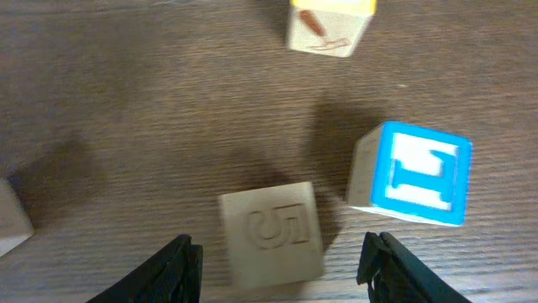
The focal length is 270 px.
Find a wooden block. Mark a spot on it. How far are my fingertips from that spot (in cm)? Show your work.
Where the fingertips would meet: pixel (266, 250), depth ≈ 9.5 cm
Wooden block: pixel (270, 215), depth ≈ 9.0 cm
Ahead = object depth − fingertip depth = 9.0 − 9.5 = -0.5 cm
Right of the fingertips ≈ 0.1 cm
Down from the fingertips ≈ -1.4 cm
Straight-line distance = √(ahead² + right² + down²) = √((-0.5)² + 0.1² + (-1.4)²) = 1.5 cm
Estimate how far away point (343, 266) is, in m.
0.12
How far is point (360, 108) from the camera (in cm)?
12.9
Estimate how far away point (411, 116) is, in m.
0.13
